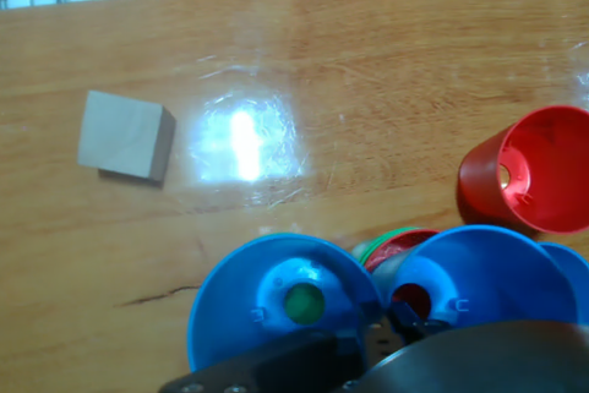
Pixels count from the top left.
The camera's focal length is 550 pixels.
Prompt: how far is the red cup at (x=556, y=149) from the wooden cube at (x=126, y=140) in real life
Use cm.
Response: 28.6 cm.

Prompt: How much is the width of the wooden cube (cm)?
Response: 6.0 cm.

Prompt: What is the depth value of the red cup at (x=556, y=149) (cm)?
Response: 37.8 cm.

